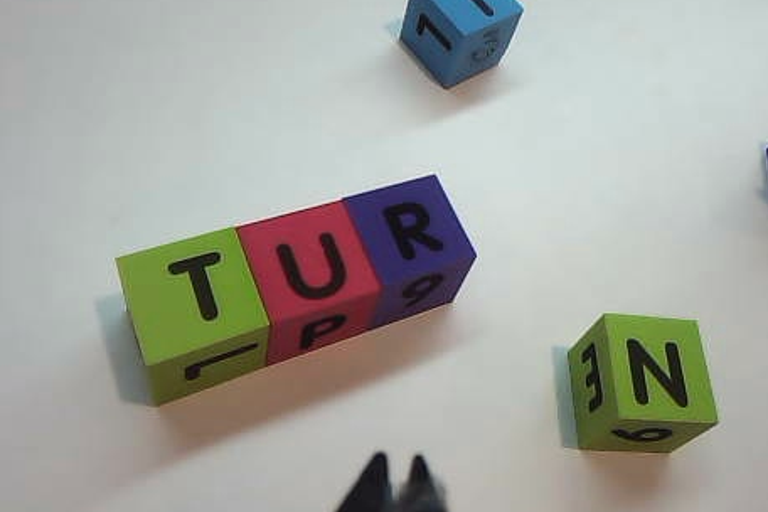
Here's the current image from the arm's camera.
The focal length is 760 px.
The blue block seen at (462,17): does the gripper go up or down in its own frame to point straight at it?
down
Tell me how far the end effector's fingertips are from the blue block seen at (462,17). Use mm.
390 mm
